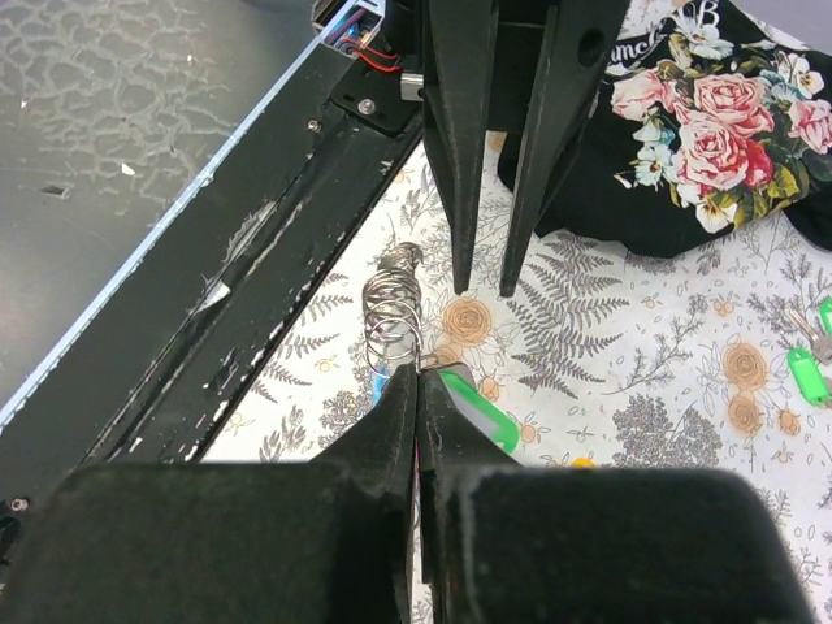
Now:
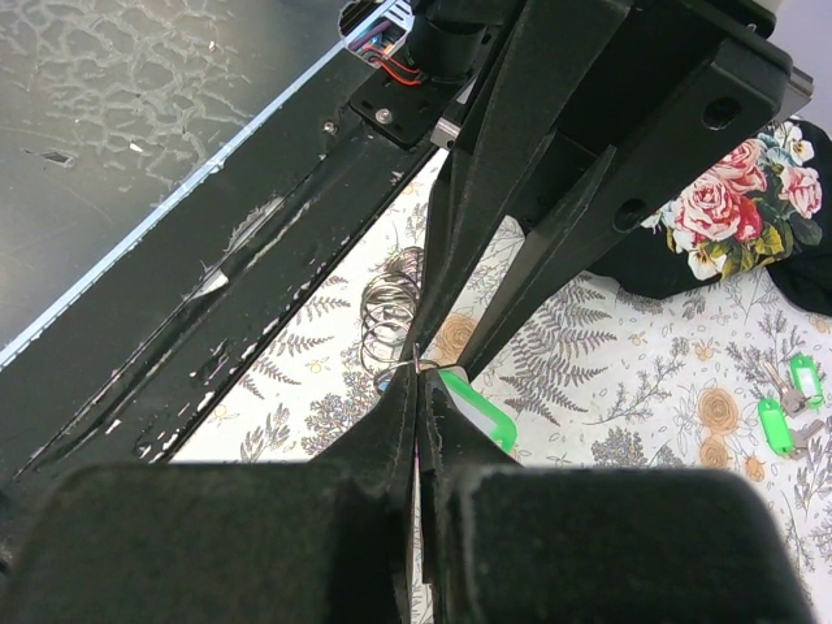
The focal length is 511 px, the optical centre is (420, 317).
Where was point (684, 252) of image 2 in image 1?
[691, 206]
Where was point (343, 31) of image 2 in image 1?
[318, 26]
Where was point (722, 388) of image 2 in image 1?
[746, 342]
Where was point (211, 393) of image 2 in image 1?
[225, 402]
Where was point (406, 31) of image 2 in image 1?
[381, 17]
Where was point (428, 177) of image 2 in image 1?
[418, 163]
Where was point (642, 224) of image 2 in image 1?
[642, 181]
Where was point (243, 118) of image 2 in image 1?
[228, 128]
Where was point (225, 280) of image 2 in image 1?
[227, 290]
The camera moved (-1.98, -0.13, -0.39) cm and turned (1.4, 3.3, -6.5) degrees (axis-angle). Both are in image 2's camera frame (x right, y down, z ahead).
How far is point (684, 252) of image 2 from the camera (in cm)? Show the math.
Match in image 1: (691, 206)
Lens distortion: small
Without the rotation = (691, 206) rotated by (-1.4, -3.3, 6.5) degrees = (663, 251)
Parallax in x = 663 - 684 = -21 px
Pixels from centre = 663 - 420 = 243 px
Depth = (focal length × move right - pixels from centre × move ahead) / parallax = (511 × (-1.98) - 243 × (-0.39)) / (-21) = (-1011.78 - (-94.77)) / (-21) = -917.01 / (-21) = 43.7 cm
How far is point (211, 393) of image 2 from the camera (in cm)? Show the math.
Match in image 1: (225, 402)
Lens distortion: small
Without the rotation = (225, 402) rotated by (-1.4, -3.3, 6.5) degrees = (180, 392)
Parallax in x = 180 - 211 = -31 px
Pixels from centre = 180 - 420 = -240 px
Depth = (focal length × move right - pixels from centre × move ahead) / parallax = (511 × (-1.98) - (-240) × (-0.39)) / (-31) = (-1011.78 - 93.6) / (-31) = -1105.38 / (-31) = 35.7 cm
